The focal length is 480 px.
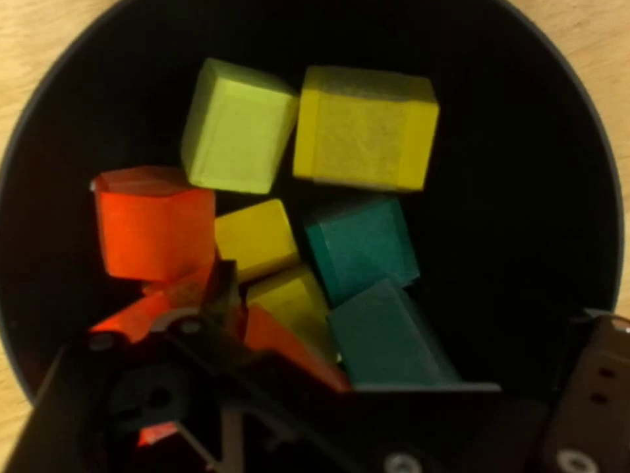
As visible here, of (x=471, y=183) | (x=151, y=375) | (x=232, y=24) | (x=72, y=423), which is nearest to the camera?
(x=72, y=423)

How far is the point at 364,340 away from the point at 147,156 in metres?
0.098

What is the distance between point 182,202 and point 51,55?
0.080 metres

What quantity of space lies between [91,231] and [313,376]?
0.331 ft

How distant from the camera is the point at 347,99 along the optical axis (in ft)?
0.469

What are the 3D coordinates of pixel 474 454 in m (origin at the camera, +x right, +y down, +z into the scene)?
(0.026, 0.036, 0.081)

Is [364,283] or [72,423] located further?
[364,283]

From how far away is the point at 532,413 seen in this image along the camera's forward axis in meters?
0.090

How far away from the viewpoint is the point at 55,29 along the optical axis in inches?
6.56

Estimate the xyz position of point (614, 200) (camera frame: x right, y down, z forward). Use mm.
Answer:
(83, -10, 141)

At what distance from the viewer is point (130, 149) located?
0.513 feet

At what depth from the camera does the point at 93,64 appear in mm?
123

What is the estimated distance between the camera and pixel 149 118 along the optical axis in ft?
0.508

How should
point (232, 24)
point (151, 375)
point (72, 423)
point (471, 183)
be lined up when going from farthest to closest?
point (471, 183) > point (232, 24) > point (151, 375) > point (72, 423)

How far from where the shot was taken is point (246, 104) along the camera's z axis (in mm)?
141

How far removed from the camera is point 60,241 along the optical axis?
0.470 feet

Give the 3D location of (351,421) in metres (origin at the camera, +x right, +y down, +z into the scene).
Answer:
(0.006, 0.029, 0.076)

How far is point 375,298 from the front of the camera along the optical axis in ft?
0.567

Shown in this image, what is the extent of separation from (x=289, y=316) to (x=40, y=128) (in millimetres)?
98

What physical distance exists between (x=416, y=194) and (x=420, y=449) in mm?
126

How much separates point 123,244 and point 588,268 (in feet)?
0.460

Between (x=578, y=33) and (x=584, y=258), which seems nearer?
(x=584, y=258)

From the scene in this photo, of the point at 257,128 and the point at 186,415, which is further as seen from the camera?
the point at 257,128
